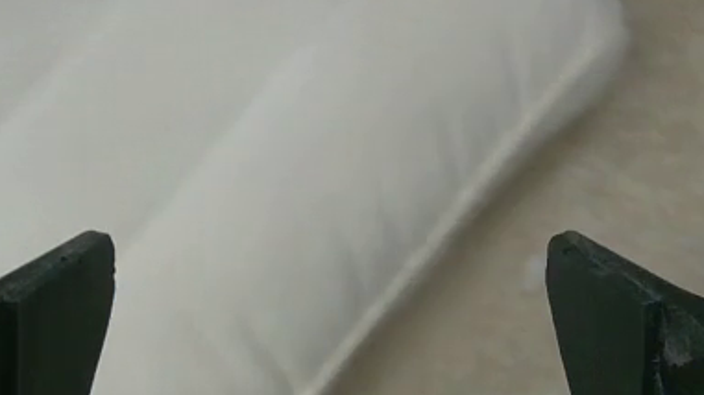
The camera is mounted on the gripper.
the pillow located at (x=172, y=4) distance from fingertips: 155 millimetres
